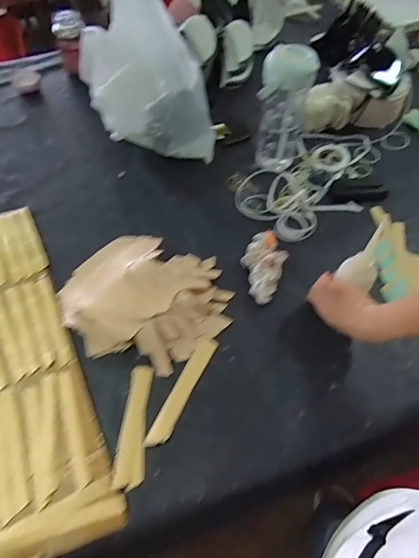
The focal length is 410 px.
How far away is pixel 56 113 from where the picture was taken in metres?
0.97

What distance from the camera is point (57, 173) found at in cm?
83.8

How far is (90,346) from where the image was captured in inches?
24.50

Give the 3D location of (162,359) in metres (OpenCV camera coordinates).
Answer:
(-0.073, 0.127, 0.613)

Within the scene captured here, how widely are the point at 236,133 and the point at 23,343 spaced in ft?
2.07

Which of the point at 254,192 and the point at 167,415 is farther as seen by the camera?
the point at 254,192

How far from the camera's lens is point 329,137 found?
0.95 metres

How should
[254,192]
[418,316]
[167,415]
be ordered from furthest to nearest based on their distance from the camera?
[254,192], [167,415], [418,316]

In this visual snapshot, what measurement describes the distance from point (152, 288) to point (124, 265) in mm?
80

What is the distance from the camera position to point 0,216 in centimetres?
78.3

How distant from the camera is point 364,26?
1.20m

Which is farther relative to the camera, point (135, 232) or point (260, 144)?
point (260, 144)

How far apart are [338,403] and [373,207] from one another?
418 millimetres

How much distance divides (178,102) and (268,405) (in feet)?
2.00

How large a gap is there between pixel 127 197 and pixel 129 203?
1.4 centimetres

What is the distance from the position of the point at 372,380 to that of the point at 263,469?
218mm

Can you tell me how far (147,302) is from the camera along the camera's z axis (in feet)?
2.04

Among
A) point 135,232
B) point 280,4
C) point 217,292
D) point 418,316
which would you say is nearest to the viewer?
point 418,316

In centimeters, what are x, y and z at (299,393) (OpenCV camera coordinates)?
(13.3, 17.4, 59.9)

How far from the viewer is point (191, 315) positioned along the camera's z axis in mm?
648

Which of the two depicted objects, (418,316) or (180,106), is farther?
(180,106)

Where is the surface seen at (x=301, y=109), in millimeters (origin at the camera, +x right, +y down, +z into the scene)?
(180, -328, 864)

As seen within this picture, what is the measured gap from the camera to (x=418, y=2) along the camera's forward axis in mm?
1341
